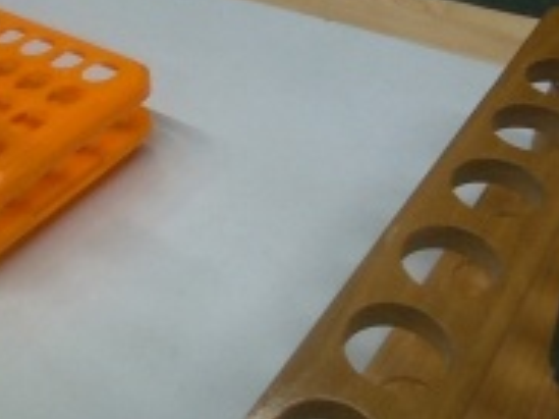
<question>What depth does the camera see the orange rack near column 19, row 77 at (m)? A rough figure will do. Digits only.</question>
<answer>0.29</answer>
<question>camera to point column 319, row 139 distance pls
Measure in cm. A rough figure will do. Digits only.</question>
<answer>34</answer>
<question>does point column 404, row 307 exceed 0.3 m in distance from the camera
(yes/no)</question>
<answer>no</answer>
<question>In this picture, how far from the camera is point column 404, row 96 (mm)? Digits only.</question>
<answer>364</answer>
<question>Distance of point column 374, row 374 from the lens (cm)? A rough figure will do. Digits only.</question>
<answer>22</answer>
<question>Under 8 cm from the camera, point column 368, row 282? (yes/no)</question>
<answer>no</answer>
